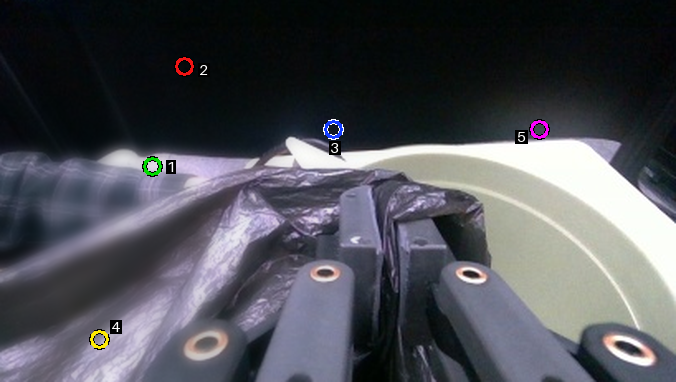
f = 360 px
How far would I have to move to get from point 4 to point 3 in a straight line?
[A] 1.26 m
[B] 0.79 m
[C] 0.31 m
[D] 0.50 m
A
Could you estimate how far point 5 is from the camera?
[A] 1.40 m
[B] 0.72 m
A
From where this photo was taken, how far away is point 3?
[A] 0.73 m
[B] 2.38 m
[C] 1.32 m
C
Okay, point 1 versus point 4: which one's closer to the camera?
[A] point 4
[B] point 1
A
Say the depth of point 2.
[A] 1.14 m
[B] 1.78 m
A
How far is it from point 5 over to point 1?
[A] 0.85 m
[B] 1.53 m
B
